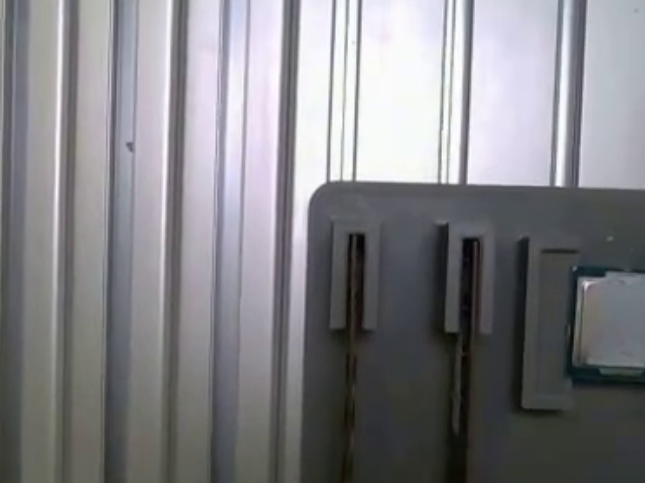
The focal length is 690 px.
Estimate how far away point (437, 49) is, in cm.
24.1
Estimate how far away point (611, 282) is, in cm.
22.3
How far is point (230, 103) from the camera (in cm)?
24.6
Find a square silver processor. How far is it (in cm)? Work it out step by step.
Location: (625, 322)
Edge pixels: (620, 374), (628, 272)
Span in the image = √((628 - 620)² + (374 - 272)²) = 102 px
Actual span ≈ 3.4 cm
Distance = focal length · actual span / span in the image = 690 · 3.4 / 102 = 23.0 cm
